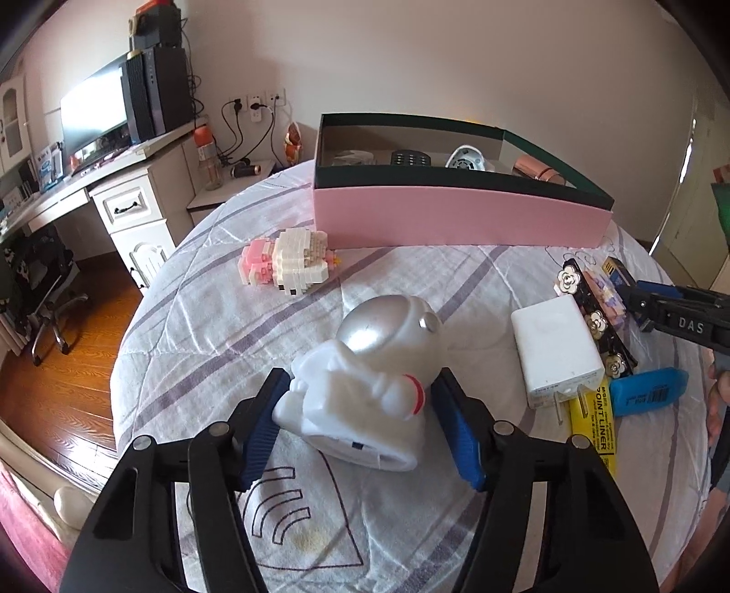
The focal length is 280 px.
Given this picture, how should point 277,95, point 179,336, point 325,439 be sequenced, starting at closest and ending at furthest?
point 325,439 → point 179,336 → point 277,95

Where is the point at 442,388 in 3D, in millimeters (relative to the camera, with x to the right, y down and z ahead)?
(31, 33, 98)

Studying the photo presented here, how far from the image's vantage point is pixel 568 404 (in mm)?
104

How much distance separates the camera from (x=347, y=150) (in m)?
0.340

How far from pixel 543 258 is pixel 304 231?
184mm

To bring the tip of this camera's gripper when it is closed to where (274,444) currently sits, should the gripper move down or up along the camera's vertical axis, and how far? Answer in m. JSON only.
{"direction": "down", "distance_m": 0.022}

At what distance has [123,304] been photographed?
1085 mm

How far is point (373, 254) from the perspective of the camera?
184 millimetres

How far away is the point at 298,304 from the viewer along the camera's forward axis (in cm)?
15.1

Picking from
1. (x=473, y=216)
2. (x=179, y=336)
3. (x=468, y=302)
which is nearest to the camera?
(x=179, y=336)

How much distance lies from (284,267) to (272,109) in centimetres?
120.0

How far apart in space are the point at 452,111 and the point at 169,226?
4.172ft

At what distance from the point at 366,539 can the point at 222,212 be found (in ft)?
0.862

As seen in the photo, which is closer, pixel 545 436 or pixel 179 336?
pixel 545 436

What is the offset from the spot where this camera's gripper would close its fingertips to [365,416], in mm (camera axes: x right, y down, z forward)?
(2, -1, -53)

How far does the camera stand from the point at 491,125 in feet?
3.542

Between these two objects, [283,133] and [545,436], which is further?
[283,133]

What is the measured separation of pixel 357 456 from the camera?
0.084 metres

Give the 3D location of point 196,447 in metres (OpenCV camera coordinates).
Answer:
(-0.046, 0.042, 0.062)

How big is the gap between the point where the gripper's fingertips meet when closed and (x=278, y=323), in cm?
4.8

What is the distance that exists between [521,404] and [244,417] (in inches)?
4.56

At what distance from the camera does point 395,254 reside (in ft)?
0.605

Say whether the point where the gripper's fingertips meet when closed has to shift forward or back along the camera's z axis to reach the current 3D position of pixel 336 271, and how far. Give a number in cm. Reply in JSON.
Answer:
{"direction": "forward", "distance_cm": 4.1}

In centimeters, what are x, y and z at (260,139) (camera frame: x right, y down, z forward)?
(-43.8, -72.0, 105.6)

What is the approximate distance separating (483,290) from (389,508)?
0.132m

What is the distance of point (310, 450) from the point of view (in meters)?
0.096

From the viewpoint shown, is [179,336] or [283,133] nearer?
[179,336]
